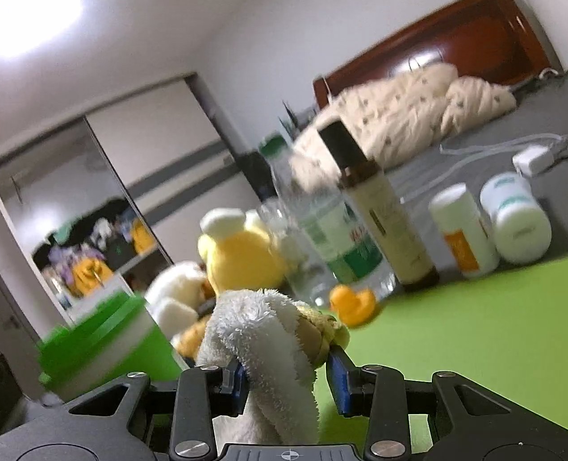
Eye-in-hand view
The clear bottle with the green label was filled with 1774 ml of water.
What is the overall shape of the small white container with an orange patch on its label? A cylinder
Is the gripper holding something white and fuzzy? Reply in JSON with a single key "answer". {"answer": "yes"}
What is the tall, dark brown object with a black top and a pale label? It is a bottle.
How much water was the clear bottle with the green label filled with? It was filled with 1774 ml of water.
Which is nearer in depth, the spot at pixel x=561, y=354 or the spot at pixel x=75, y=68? the spot at pixel x=561, y=354
